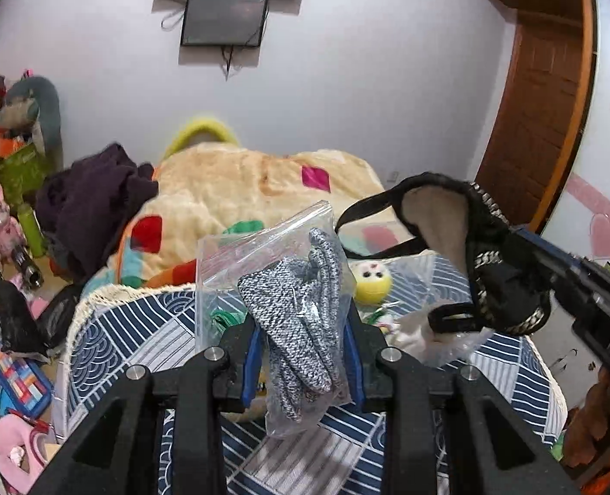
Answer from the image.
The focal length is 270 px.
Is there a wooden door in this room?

Yes, there is a brown wooden door on the right.

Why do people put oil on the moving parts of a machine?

Oil reduces friction and wear between the parts.

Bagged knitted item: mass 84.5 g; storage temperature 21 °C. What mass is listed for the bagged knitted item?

84.5 g

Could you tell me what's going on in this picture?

A black gripper holds a clear plastic bag of grey knitted gloves above a table with a blue and white patterned cloth, while another gripper at the right holds a black strappy item in a cluttered room.

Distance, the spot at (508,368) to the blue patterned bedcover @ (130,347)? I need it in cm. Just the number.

41.7

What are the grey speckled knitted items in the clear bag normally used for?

Keeping hands warm or protected

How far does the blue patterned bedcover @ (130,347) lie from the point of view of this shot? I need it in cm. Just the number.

21.5

